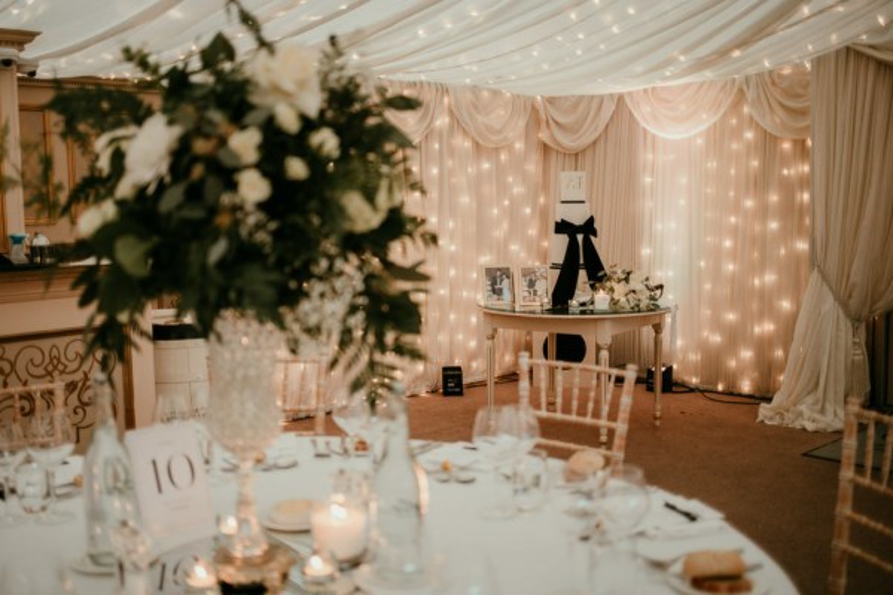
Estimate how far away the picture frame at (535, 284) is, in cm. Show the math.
Edge pixels: (534, 265), (534, 308)
Actual size ≈ 30.0 cm
Apparent size = 308 − 265 = 43 px
Focal length ≈ 810 px
Depth = focal length × actual size / apparent size = 810 × 30.0 / 43 = 565.1 cm
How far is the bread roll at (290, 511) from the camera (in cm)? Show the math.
Edge pixels: (269, 511), (311, 512)
Actual size ≈ 9.1 cm
Apparent size = √((311 − 269)² + (512 − 511)²) = 42 px
Depth = focal length × actual size / apparent size = 810 × 9.1 / 42 = 175.5 cm
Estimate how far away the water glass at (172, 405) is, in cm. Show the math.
Edge pixels: (154, 409), (191, 409)
Actual size ≈ 9.0 cm
Apparent size = 191 − 154 = 37 px
Depth = focal length × actual size / apparent size = 810 × 9.0 / 37 = 197.0 cm
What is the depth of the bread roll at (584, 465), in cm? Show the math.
Edge pixels: (564, 477), (603, 454)
Actual size ≈ 10.0 cm
Apparent size = √((603 − 564)² + (477 − 454)²) = 45 px
Depth = focal length × actual size / apparent size = 810 × 10.0 / 45 = 180.0 cm
